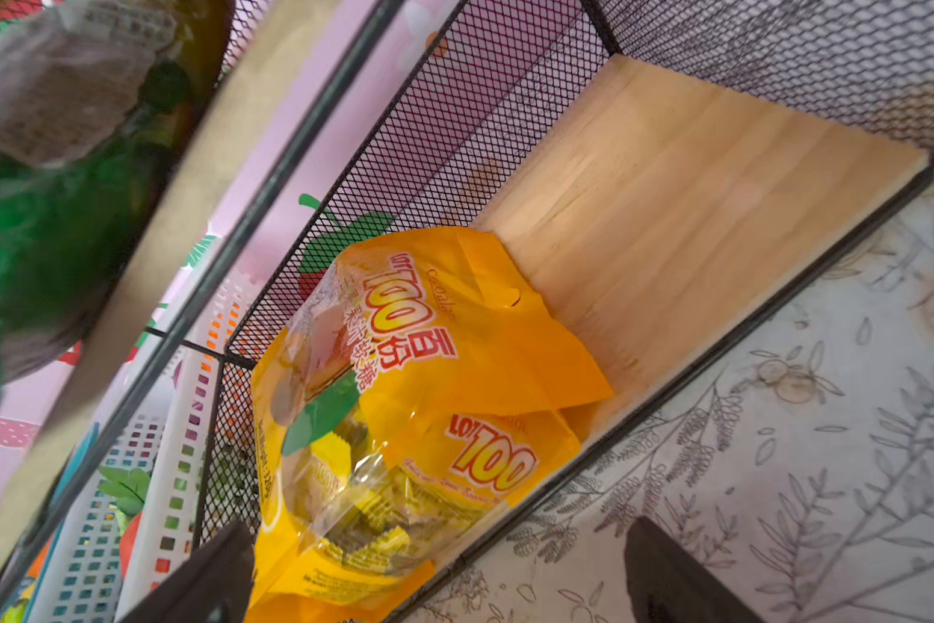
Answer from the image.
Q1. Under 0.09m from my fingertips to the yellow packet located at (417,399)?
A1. Yes.

